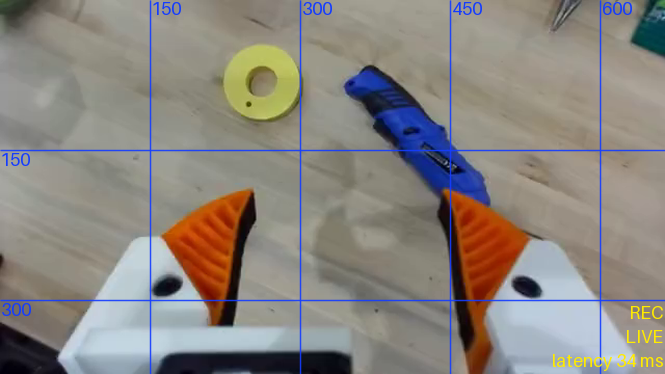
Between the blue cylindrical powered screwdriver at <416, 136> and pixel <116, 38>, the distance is 0.381 m.
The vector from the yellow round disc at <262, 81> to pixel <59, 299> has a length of 0.350 m.
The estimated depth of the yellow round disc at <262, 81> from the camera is 0.453 m.
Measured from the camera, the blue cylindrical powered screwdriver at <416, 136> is 0.407 m away.
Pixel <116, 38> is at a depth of 0.466 m.
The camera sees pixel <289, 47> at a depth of 0.458 m.
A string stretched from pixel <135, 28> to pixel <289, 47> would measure 0.192 m.
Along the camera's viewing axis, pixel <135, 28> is 0.466 m out.
